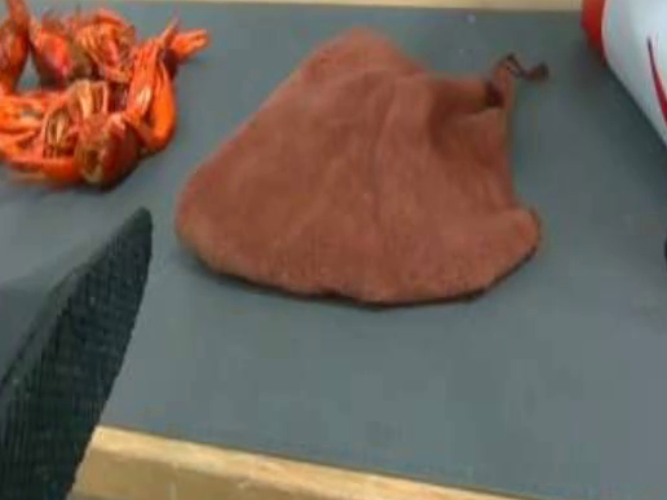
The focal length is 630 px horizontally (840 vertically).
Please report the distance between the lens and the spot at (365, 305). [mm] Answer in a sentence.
The range from the camera to the spot at (365, 305) is 268 mm.
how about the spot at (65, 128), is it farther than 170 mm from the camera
yes
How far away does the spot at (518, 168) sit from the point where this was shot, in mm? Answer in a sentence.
From the lens, the spot at (518, 168) is about 339 mm away.
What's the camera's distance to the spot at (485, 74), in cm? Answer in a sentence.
The estimated depth of the spot at (485, 74) from the camera is 43.2 cm.
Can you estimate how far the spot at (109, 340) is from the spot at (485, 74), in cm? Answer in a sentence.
The distance from the spot at (485, 74) to the spot at (109, 340) is 37.1 cm.
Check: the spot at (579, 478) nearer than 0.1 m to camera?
no
